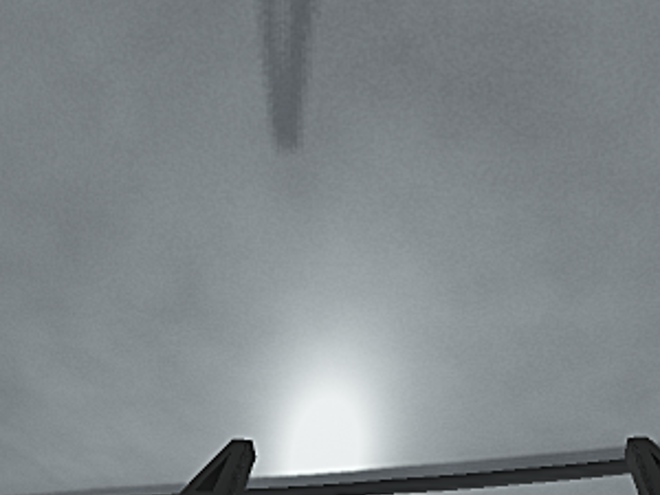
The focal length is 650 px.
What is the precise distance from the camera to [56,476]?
8.48 inches

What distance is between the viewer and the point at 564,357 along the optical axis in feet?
0.472

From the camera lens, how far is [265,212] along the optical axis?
0.130 meters

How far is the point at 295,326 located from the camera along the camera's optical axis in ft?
0.489

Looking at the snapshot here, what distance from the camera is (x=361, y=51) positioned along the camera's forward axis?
0.350ft

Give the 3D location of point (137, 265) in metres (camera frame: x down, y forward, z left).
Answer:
(0.004, 0.144, 0.044)

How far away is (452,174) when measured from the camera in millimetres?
119

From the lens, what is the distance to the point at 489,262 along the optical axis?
130 millimetres

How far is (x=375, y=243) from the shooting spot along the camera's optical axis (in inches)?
5.16

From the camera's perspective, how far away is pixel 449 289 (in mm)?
136
